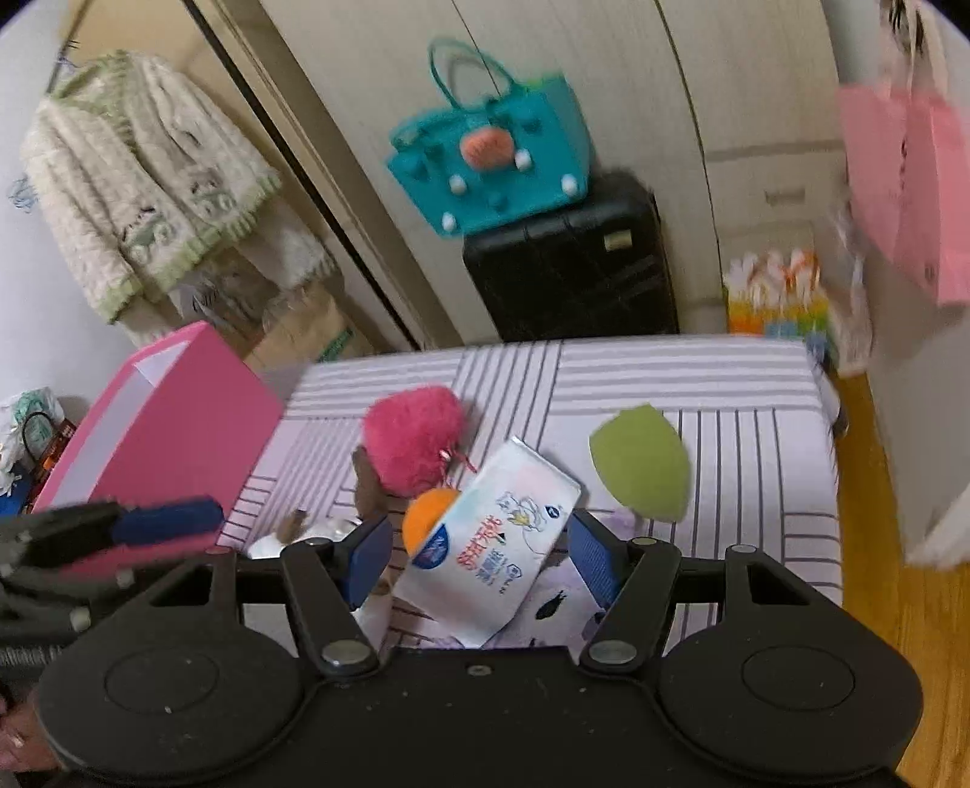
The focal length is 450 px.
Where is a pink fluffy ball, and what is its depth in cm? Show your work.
Pixel: (409, 428)
Edge pixels: (369, 459), (462, 421)
Size in the image = √((462 - 369)² + (459 - 421)²) = 100 px
Real size ≈ 5.3 cm
Distance from the camera = focal length × real size / size in the image = 450 × 5.3 / 100 = 23.9 cm
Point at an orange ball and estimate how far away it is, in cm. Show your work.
Pixel: (425, 510)
Edge pixels: (403, 541), (443, 488)
Size in the image = √((443 - 403)² + (541 - 488)²) = 66 px
Real size ≈ 2.8 cm
Distance from the camera = focal length × real size / size in the image = 450 × 2.8 / 66 = 19.1 cm
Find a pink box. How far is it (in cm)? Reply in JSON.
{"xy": [187, 419], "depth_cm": 28.0}
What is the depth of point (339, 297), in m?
1.263
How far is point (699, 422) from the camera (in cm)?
19.6
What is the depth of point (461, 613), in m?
0.159
